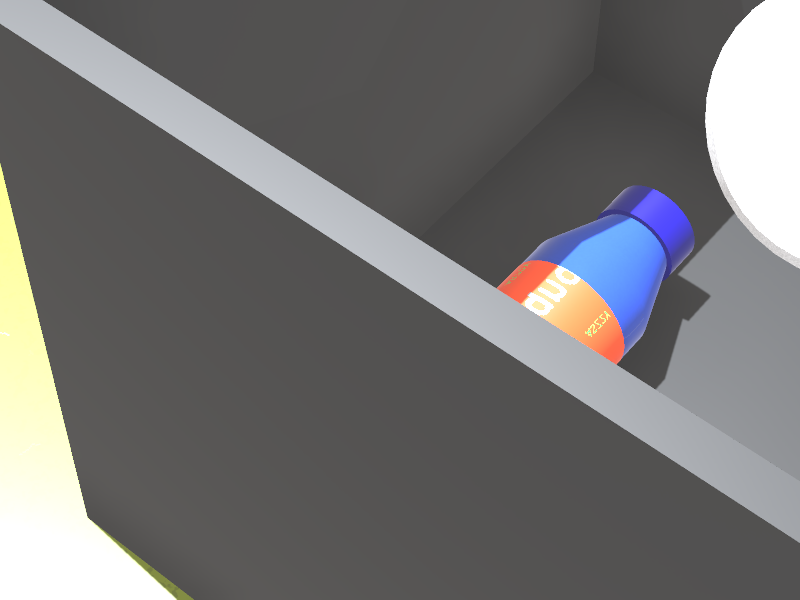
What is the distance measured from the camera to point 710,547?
36.4cm

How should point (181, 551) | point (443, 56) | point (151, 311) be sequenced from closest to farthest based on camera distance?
point (151, 311), point (181, 551), point (443, 56)

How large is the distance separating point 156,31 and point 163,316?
0.228ft

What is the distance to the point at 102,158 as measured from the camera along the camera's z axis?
0.429 meters

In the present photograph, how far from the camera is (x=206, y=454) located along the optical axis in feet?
1.643

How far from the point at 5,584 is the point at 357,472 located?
0.182 m

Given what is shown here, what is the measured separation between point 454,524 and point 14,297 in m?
0.266

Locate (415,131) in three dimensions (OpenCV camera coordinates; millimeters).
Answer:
(5, -53, 617)

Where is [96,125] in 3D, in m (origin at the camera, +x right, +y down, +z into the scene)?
(-0.065, -0.038, 0.420)

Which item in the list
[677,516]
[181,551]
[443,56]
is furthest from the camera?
[443,56]

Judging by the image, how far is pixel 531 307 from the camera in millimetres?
590

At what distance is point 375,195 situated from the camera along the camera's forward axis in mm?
618

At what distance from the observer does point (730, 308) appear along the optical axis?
64.5 cm

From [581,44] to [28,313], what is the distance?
0.701 feet

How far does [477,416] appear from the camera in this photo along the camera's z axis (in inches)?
15.39

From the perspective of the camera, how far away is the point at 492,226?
2.183 feet

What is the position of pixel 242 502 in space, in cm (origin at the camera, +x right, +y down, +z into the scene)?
(-4.1, 5.2, 50.6)

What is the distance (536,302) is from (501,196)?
90 millimetres

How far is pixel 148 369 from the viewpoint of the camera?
19.28 inches

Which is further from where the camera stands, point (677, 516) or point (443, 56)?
point (443, 56)

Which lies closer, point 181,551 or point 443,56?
point 181,551

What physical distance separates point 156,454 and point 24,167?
100 mm
